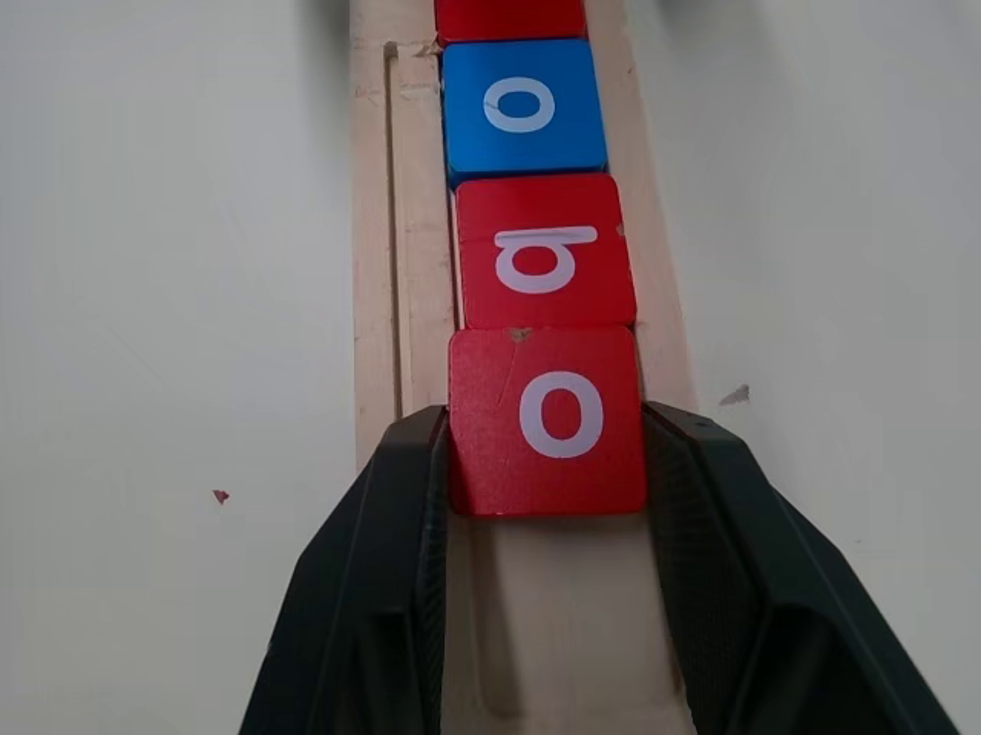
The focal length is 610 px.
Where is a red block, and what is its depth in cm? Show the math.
Pixel: (546, 424)
Endpoints: (451, 423), (641, 419)
Span in the image = √((641 − 451)² + (423 − 419)²) = 190 px
Real span ≈ 2.7 cm
Depth = focal length × real span / span in the image = 610 × 2.7 / 190 = 8.7 cm
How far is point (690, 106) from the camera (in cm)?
12.0
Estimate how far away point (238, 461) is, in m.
0.100
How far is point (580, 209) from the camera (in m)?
0.101
